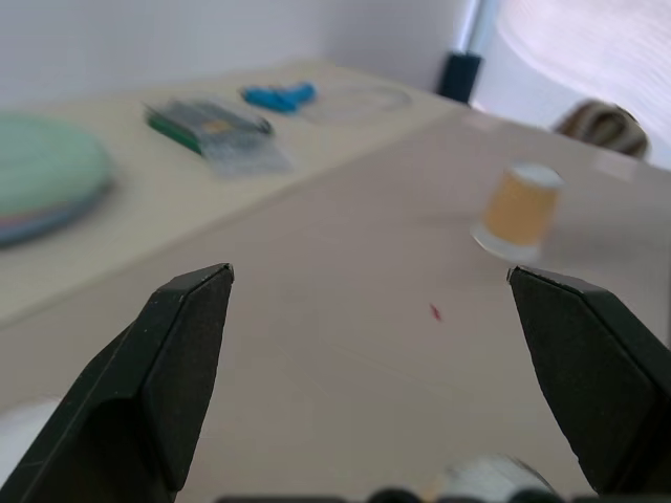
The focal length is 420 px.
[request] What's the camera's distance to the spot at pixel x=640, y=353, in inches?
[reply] roughly 2.5 in
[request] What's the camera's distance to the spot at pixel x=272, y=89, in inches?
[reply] roughly 29.3 in
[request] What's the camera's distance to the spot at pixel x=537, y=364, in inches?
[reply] roughly 3.6 in
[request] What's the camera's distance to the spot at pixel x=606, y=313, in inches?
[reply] roughly 2.8 in
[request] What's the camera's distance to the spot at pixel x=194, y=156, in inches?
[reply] roughly 21.5 in
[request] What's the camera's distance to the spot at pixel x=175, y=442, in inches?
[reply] roughly 2.7 in
